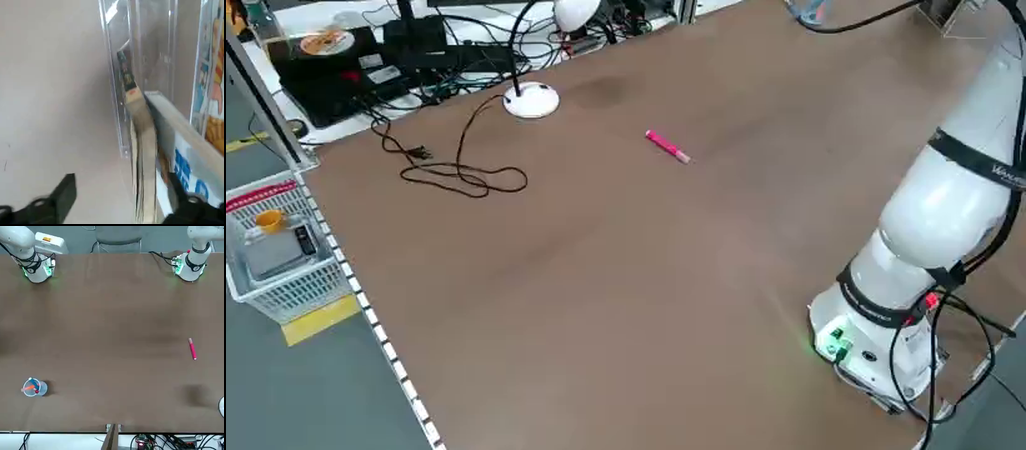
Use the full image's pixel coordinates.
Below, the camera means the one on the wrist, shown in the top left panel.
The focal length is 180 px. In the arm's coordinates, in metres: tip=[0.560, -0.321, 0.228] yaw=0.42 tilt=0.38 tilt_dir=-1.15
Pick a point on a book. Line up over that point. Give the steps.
Book: pixel (141, 140)
Where the gripper would land: (128, 86)
Offset right in the image ≈ 0.016 m
Offset up in the image ≈ 0.031 m, after correcting for the viewing angle (in raw pixels, the point is below the landing spot)
Image right, in the arm's axes = (cos(yaw), sin(yaw)) = (cos(0.42), sin(0.42)) = (0.913, 0.408)
Image up, in the arm's axes = (-sin(yaw), cos(yaw)) = (-0.408, 0.913)
Move = offset right × image right + offset up × image up = 0.016 × (0.913, 0.408) + 0.031 × (-0.408, 0.913) = (0.002, 0.035) m
New position = tip + move = (0.560, -0.321) + (0.002, 0.035) = (0.562, -0.286) m
Distance to move = √(0.002² + 0.035²) = 0.035 m
Lined up before moving (within 0.02 m)? 0.035 ≥ 0.02, so no
